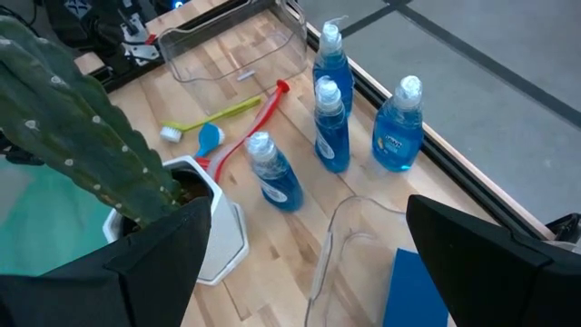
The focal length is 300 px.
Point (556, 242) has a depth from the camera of 34 centimeters.
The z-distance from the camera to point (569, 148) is 126 centimeters.
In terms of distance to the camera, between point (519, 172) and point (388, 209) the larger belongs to point (519, 172).
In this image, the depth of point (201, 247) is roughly 9 centimeters.
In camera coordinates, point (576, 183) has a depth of 119 centimeters.
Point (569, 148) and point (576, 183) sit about 17 centimeters from each other.
